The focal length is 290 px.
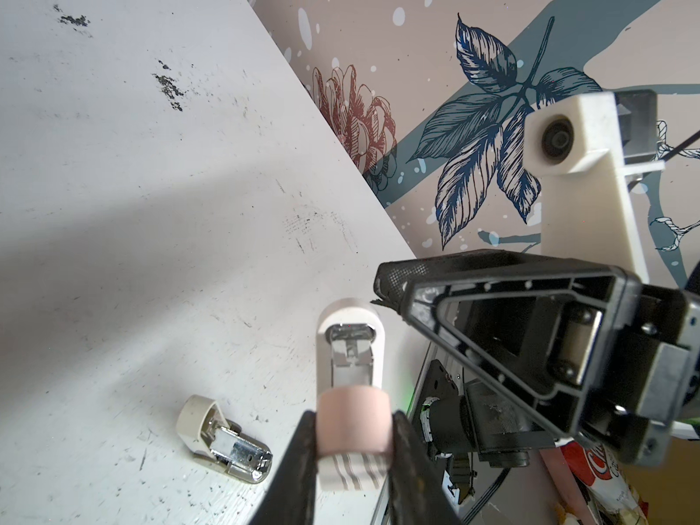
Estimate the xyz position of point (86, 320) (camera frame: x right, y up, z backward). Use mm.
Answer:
(-190, -39, -215)

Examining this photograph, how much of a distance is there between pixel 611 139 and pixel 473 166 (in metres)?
0.436

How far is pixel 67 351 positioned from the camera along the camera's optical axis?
20.2 centimetres

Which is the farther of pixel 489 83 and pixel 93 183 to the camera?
pixel 489 83

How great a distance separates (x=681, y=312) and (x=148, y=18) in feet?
1.778

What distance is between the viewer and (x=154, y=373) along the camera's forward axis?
0.758 feet

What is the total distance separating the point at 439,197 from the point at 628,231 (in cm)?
47.8

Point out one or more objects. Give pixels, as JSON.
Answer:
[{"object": "stapler", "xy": [349, 358]}]

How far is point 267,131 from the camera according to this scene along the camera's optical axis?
437 mm

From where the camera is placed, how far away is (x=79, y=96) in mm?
271

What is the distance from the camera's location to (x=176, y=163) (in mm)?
313

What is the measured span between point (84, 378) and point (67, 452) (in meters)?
0.040

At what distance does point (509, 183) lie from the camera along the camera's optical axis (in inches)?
20.40

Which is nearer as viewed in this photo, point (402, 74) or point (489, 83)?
point (489, 83)

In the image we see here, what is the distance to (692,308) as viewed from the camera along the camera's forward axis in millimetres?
104

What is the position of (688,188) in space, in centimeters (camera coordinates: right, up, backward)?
(48.2, 9.9, -41.3)

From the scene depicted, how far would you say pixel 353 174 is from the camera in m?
0.562
